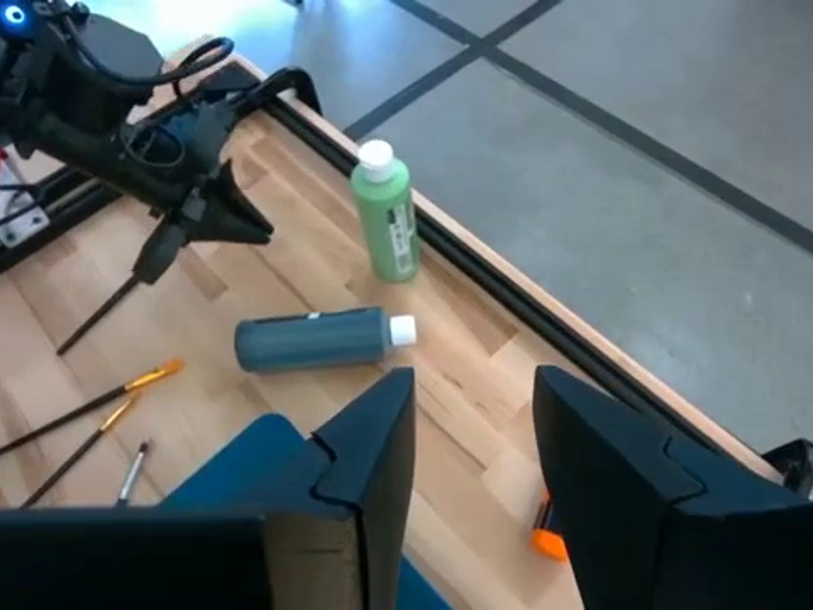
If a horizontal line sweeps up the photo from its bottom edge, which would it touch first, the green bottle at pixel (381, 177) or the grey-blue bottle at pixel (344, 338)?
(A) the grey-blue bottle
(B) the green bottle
A
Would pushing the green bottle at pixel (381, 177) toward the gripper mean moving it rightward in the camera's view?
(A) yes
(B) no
A
